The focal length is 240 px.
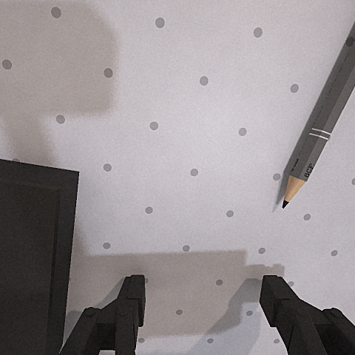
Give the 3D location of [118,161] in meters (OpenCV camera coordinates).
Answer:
(-0.029, -0.008, 0.118)

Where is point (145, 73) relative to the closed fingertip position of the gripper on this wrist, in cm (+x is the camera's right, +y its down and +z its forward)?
(-2.9, -11.0, -2.7)

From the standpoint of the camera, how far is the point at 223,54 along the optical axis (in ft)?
0.36

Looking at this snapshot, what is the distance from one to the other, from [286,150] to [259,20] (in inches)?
2.41

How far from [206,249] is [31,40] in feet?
0.43

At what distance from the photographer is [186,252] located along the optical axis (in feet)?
0.45

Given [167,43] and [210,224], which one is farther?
[210,224]

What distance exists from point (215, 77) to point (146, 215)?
77 millimetres

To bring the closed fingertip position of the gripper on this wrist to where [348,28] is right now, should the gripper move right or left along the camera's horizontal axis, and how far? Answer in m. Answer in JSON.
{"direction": "right", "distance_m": 0.063}

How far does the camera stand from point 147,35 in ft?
0.34

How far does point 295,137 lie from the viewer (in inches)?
4.93

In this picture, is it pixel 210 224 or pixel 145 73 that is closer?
pixel 145 73

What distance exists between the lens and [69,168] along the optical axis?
4.58 inches

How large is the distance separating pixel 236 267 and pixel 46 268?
10.1 centimetres

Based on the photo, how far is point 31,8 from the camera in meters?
0.10

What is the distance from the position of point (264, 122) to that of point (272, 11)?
1.89 inches

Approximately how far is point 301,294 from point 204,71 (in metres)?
0.14

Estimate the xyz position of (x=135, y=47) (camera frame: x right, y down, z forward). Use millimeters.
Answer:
(-19, -57, 106)

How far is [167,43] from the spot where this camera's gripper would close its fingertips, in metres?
0.13

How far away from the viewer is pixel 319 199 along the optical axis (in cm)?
13.6

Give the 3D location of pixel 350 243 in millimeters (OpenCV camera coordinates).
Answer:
(100, 38, 146)

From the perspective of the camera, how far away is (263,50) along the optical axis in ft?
0.37

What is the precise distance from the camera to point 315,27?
11.3 cm
